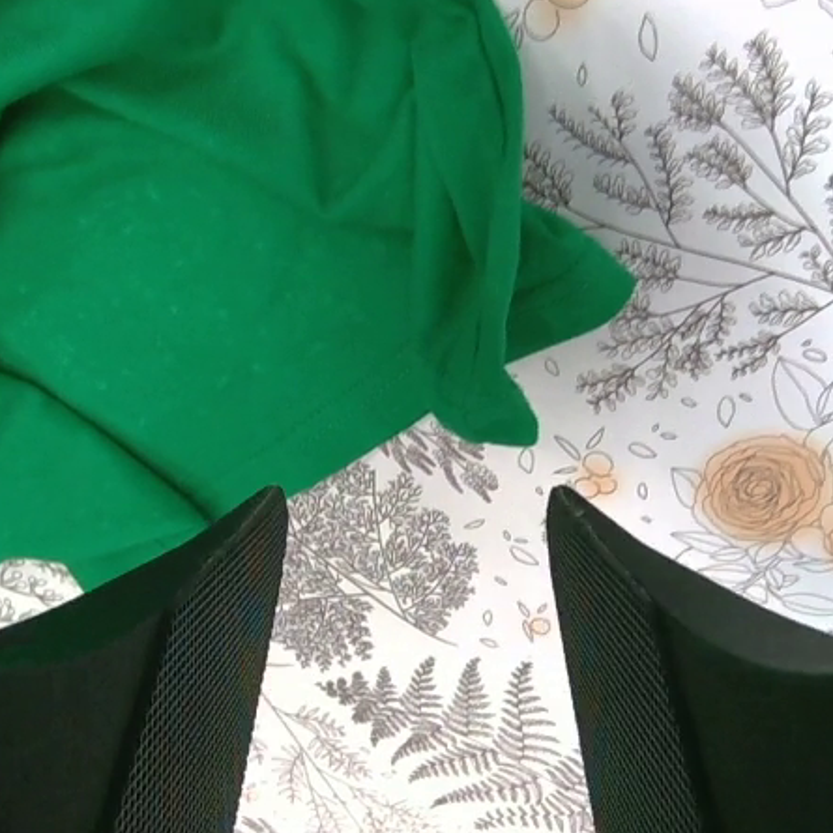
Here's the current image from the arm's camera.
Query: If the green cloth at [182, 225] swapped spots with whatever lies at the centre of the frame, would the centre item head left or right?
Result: left
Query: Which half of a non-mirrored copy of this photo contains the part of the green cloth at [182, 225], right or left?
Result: left
